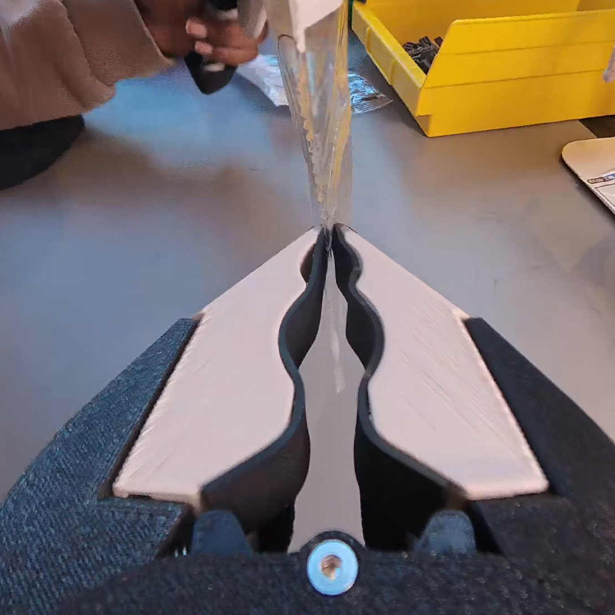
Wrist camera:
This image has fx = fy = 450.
> Give me the range from the camera to the point at (423, 288).
A: 16 millimeters
B: 29 millimeters
C: 104 millimeters
D: 55 millimeters
C
> Depth to the point at (531, 124), please.
A: 269 millimeters
B: 867 millimeters
C: 397 millimeters
D: 587 millimeters
C
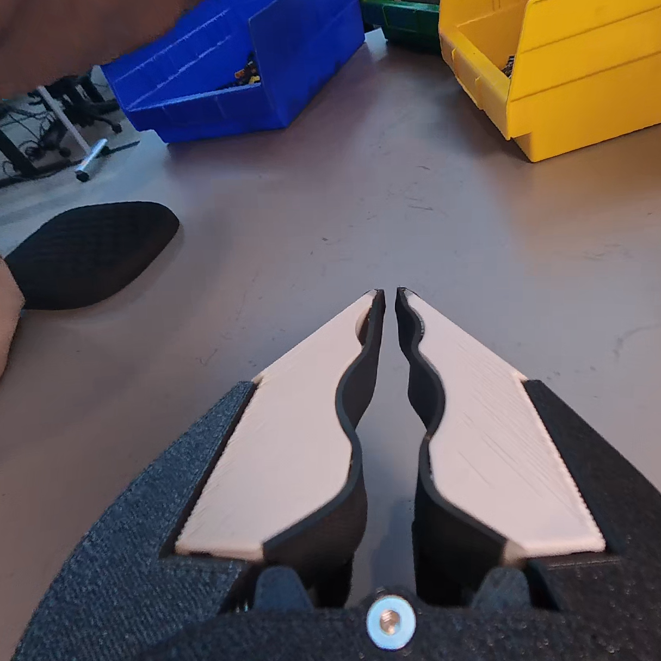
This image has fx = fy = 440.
> Give me the range from the camera to the point at (44, 557).
A: 225 millimeters
B: 132 millimeters
A
> Depth to the point at (37, 186), please.
A: 14289 millimeters
B: 3186 millimeters
C: 6748 millimeters
D: 1505 millimeters
B
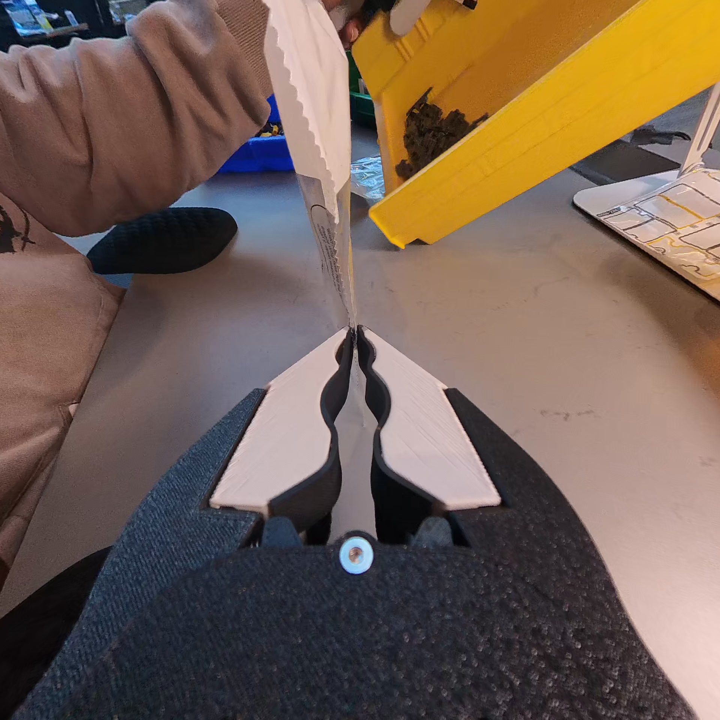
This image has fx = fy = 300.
> Give me the range from the camera to the point at (404, 136).
A: 1441 millimeters
B: 716 millimeters
C: 356 millimeters
D: 177 millimeters
C
> Depth to the point at (318, 26), please.
A: 32 millimeters
B: 93 millimeters
C: 54 millimeters
B
